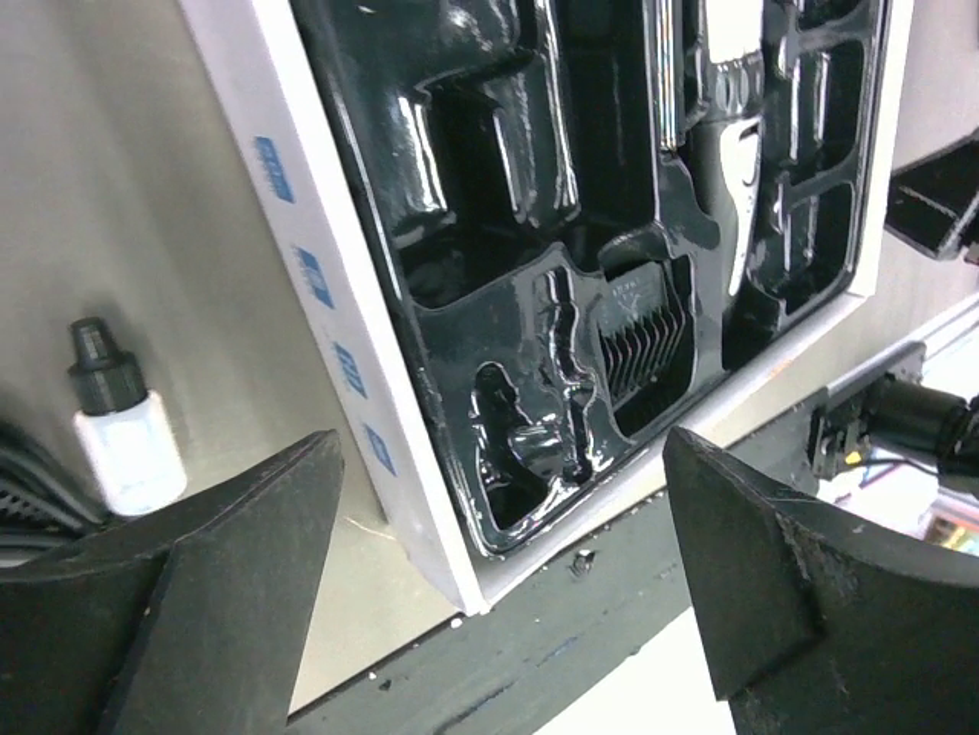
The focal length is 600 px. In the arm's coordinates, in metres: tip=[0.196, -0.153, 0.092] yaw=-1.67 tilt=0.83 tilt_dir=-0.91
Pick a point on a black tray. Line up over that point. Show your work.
Black tray: pixel (459, 184)
Going straight down, the gripper lands at: (443, 412)
Offset right in the image ~ 0.033 m
Offset up in the image ~ 0.061 m
Image right, in the arm's axes = (cos(yaw), sin(yaw)) = (cos(-1.67), sin(-1.67)) = (-0.099, -0.995)
Image up, in the arm's axes = (-sin(yaw), cos(yaw)) = (0.995, -0.099)
Move = offset right * image right + offset up * image up = 0.033 * (-0.099, -0.995) + 0.061 * (0.995, -0.099) = (0.057, -0.039) m
Goal = tip + move = (0.196, -0.153) + (0.057, -0.039) = (0.253, -0.192) m
Distance to move = sqrt(0.057**2 + (-0.039)**2) = 0.069 m
Lined up before the move (within 0.02 m)? 0.069 >= 0.02, so no
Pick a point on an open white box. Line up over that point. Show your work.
Open white box: pixel (329, 329)
Going straight down, the gripper lands at: (443, 412)
Offset right in the image ~ -0.019 m
Offset up in the image ~ 0.022 m
Image right, in the arm's axes = (cos(yaw), sin(yaw)) = (cos(-1.67), sin(-1.67)) = (-0.099, -0.995)
Image up, in the arm's axes = (-sin(yaw), cos(yaw)) = (0.995, -0.099)
Move = offset right * image right + offset up * image up = -0.019 * (-0.099, -0.995) + 0.022 * (0.995, -0.099) = (0.024, 0.017) m
Goal = tip + move = (0.196, -0.153) + (0.024, 0.017) = (0.220, -0.136) m
Distance to move = sqrt(0.024**2 + 0.017**2) = 0.029 m
Lined up before the move (within 0.02 m)? 0.029 >= 0.02, so no
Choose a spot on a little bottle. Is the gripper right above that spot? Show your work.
Little bottle: pixel (120, 437)
Going straight down, the gripper lands at: (443, 412)
Offset right in the image ~ -0.075 m
Offset up in the image ~ 0.001 m
Image right, in the arm's axes = (cos(yaw), sin(yaw)) = (cos(-1.67), sin(-1.67)) = (-0.099, -0.995)
Image up, in the arm's axes = (-sin(yaw), cos(yaw)) = (0.995, -0.099)
Move = offset right * image right + offset up * image up = -0.075 * (-0.099, -0.995) + 0.001 * (0.995, -0.099) = (0.008, 0.075) m
Goal = tip + move = (0.196, -0.153) + (0.008, 0.075) = (0.204, -0.078) m
Distance to move = sqrt(0.008**2 + 0.075**2) = 0.075 m
Lined up (within 0.02 m)? 0.075 >= 0.02, so no
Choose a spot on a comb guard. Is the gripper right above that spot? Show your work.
Comb guard: pixel (640, 329)
Going straight down, the gripper lands at: (443, 412)
Offset right in the image ~ 0.095 m
Offset up in the image ~ 0.005 m
Image right, in the arm's axes = (cos(yaw), sin(yaw)) = (cos(-1.67), sin(-1.67)) = (-0.099, -0.995)
Image up, in the arm's axes = (-sin(yaw), cos(yaw)) = (0.995, -0.099)
Move = offset right * image right + offset up * image up = 0.095 * (-0.099, -0.995) + 0.005 * (0.995, -0.099) = (-0.004, -0.095) m
Goal = tip + move = (0.196, -0.153) + (-0.004, -0.095) = (0.192, -0.248) m
Distance to move = sqrt((-0.004)**2 + (-0.095)**2) = 0.095 m
Lined up (within 0.02 m)? 0.095 >= 0.02, so no
